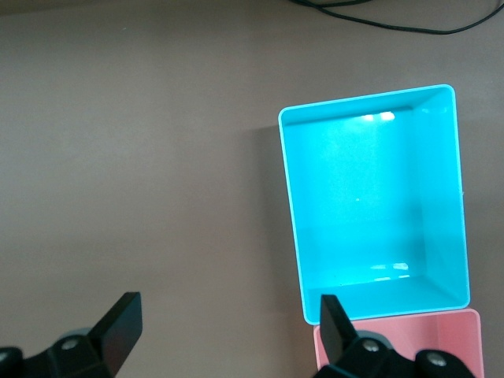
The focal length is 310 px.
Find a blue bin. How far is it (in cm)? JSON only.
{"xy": [372, 161], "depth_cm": 51.4}
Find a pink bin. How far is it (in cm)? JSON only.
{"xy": [450, 331], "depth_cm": 50.8}
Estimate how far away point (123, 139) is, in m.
0.540
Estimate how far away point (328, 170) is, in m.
0.520
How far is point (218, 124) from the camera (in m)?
0.529
